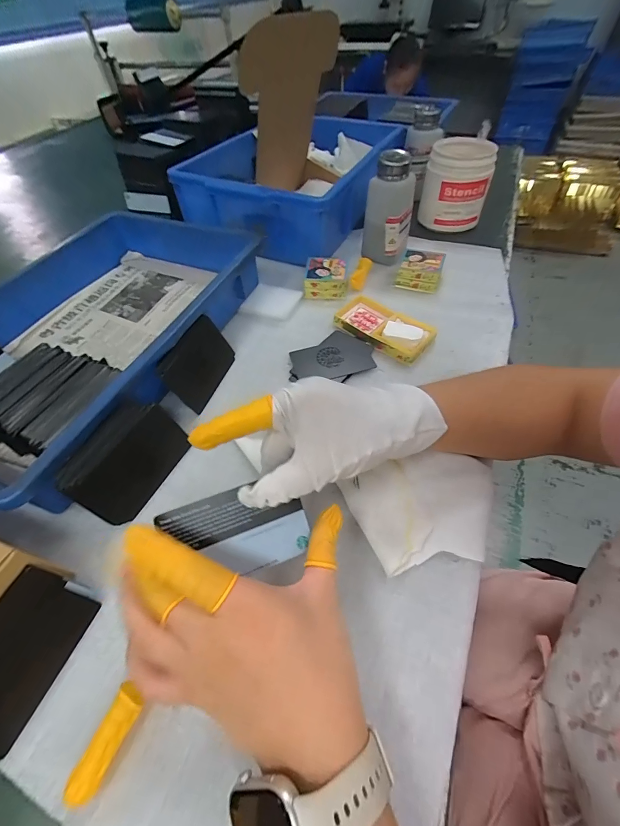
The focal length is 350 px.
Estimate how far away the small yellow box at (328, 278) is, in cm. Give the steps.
Opposite edges: (303, 281), (347, 281)
True size ≈ 5.9 cm
Size in pixels = 347 − 303 = 44 px
Depth = focal length × true size ÷ size in pixels = 350 × 5.9 ÷ 44 = 46.9 cm
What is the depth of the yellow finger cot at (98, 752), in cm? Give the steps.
Opposite edges: (135, 688), (68, 808)
True size ≈ 7.7 cm
Size in pixels = √((135 − 68)² + (808 − 688)²) = 137 px
Depth = focal length × true size ÷ size in pixels = 350 × 7.7 ÷ 137 = 19.7 cm
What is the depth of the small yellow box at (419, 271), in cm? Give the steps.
Opposite edges: (398, 268), (441, 276)
True size ≈ 5.9 cm
Size in pixels = √((441 − 398)² + (276 − 268)²) = 44 px
Depth = focal length × true size ÷ size in pixels = 350 × 5.9 ÷ 44 = 46.9 cm
